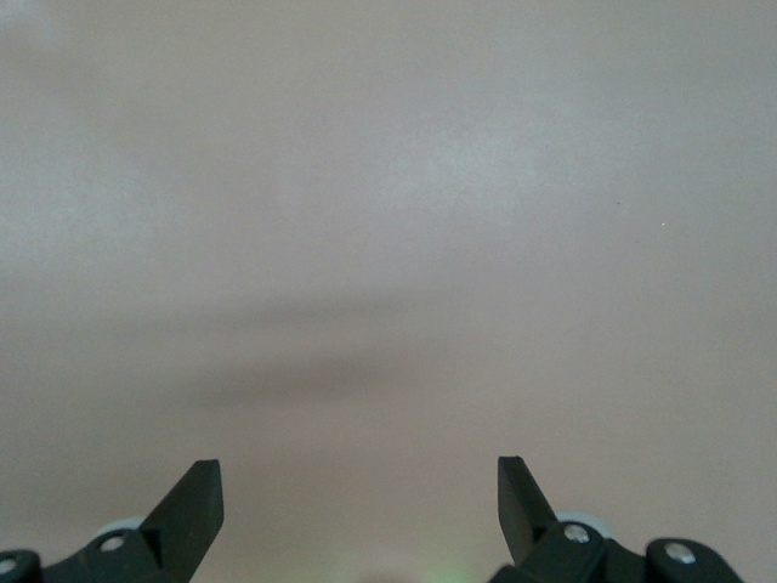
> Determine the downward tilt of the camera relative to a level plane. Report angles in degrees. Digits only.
81
